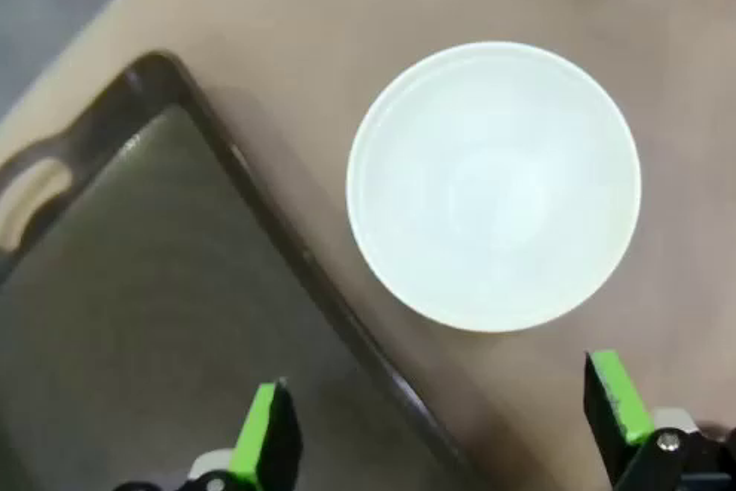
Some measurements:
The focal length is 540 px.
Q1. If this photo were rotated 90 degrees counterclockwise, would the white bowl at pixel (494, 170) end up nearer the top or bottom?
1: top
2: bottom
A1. 1

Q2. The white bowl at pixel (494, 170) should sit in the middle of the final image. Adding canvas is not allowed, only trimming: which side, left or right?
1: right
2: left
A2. 2

